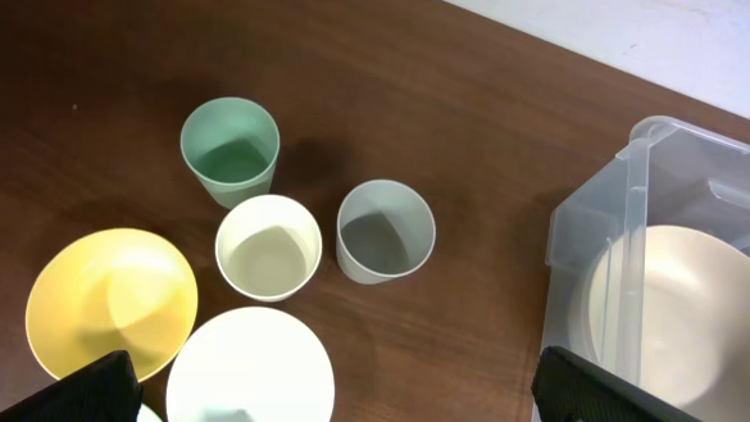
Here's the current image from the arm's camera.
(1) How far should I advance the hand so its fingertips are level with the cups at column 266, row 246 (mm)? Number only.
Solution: 256
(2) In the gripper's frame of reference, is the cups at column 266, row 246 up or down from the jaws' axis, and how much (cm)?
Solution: down: 11.1
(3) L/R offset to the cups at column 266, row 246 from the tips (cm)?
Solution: left: 6.7
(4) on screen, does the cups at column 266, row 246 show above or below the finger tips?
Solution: above
